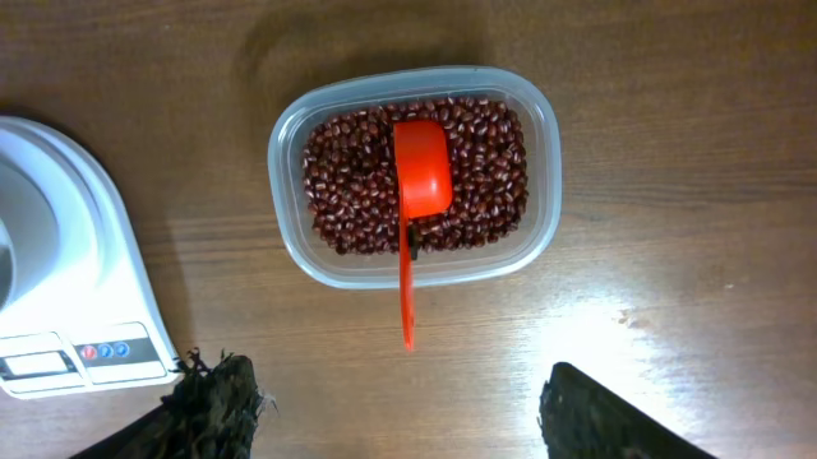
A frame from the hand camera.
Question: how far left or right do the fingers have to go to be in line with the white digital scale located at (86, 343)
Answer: 10.1 inches left

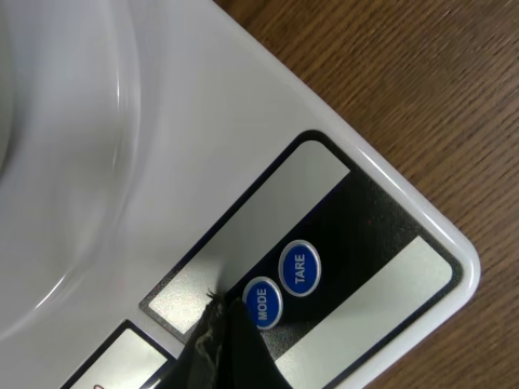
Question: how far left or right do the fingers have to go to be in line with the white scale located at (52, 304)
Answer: 2.0 inches left

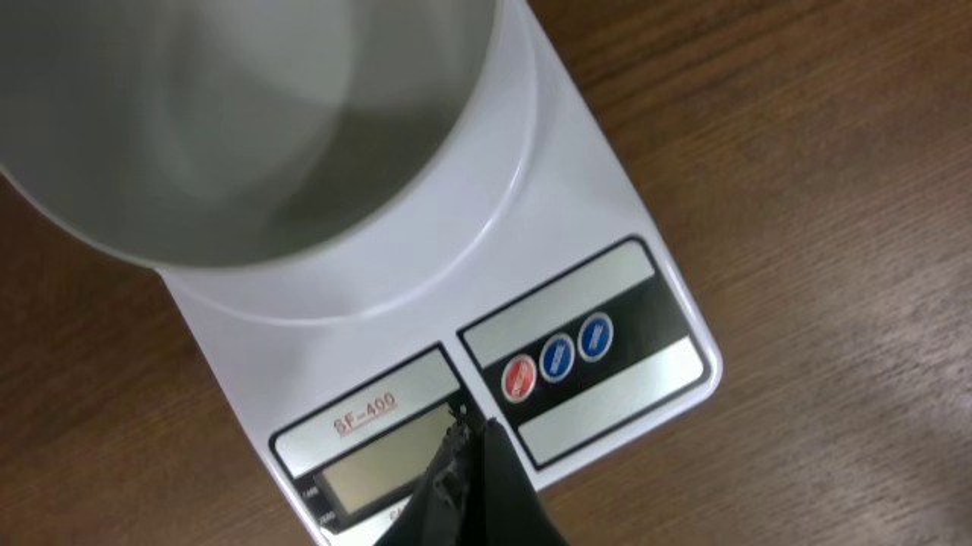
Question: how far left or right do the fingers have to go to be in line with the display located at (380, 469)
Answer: 1.4 inches left

